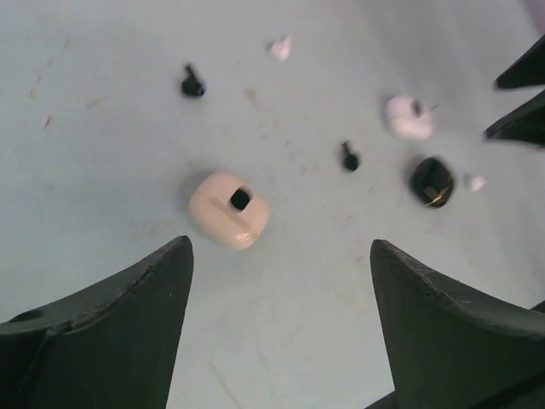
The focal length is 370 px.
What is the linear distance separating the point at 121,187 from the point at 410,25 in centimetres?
40.0

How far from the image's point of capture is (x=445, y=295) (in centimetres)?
9.0

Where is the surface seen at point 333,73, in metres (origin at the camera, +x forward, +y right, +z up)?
(0.363, 0.061, 0.130)

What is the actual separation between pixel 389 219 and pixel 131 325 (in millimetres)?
287

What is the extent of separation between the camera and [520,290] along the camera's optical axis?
39.1 centimetres

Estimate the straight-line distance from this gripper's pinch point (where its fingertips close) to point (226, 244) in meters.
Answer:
0.107

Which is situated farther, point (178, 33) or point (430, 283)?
point (178, 33)

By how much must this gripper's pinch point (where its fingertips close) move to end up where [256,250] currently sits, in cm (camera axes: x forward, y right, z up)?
(12.3, -1.4, -1.6)

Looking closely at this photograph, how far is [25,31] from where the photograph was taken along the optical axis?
248 mm

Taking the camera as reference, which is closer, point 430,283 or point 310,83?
point 430,283

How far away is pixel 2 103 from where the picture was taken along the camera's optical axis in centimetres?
22.9

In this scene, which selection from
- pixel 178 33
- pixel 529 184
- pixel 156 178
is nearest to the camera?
pixel 156 178

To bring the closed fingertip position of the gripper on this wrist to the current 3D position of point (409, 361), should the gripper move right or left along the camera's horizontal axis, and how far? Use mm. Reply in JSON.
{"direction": "right", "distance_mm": 34}

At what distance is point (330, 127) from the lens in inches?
13.39

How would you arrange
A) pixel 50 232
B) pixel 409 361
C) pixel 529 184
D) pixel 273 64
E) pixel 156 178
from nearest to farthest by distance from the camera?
pixel 409 361
pixel 50 232
pixel 156 178
pixel 273 64
pixel 529 184

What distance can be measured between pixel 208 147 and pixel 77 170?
9.0cm

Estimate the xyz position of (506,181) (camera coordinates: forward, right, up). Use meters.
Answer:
(0.441, 0.290, 0.029)

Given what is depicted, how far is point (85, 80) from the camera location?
25.5 cm

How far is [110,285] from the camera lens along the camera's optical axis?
100 millimetres

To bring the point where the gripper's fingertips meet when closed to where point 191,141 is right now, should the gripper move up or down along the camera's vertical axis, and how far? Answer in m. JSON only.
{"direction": "up", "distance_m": 0.065}

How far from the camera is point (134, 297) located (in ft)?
0.304

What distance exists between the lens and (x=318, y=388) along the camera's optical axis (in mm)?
261

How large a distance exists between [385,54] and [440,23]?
14.4 cm

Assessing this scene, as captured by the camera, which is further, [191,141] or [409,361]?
[191,141]

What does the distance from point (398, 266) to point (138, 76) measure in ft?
0.787

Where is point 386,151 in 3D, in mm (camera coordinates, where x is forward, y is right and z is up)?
(364, 114, 53)

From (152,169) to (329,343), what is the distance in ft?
0.597
